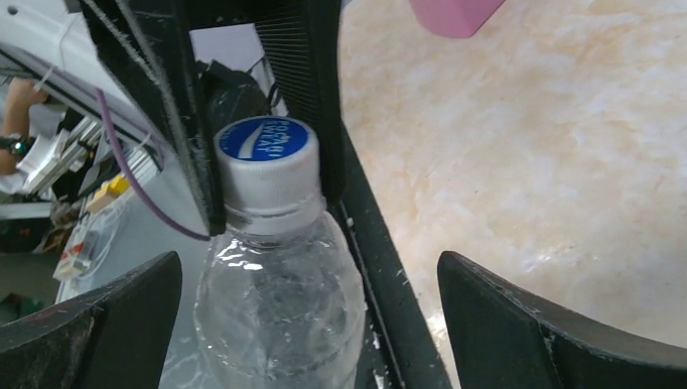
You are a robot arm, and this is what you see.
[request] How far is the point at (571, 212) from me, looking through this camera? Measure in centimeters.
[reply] Around 29.0cm.
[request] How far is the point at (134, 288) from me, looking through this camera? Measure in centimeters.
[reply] Around 10.6cm.
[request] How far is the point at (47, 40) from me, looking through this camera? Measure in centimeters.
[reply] Around 34.6cm.
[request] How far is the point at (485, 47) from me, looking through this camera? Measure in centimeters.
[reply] Around 41.6cm.
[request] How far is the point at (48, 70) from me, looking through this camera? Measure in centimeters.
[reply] Around 63.0cm.
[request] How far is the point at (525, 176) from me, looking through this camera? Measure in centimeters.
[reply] Around 32.3cm.
